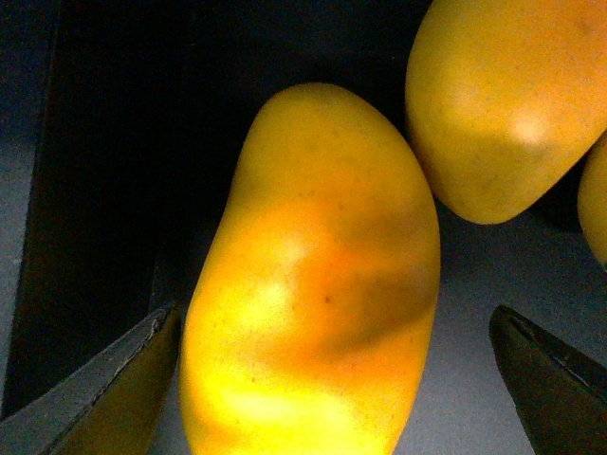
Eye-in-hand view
Judging from the image, how far is the mango @ (309,246) from point (418,281)? (in cm) Number only.
Answer:
2.7
In this picture, how far from the camera is the mango @ (309,246)? (in cm) Number only.
Answer:
7.7
Point (423,152) or point (542,373), which one's closer?
Answer:
point (542,373)
Find the distance between point (542,373) and point (243,401). (in cm) Number only.
Answer:
6.4
Estimate how far from the lens point (231,322) is. (in cm) Number only.
Answer:
7.7
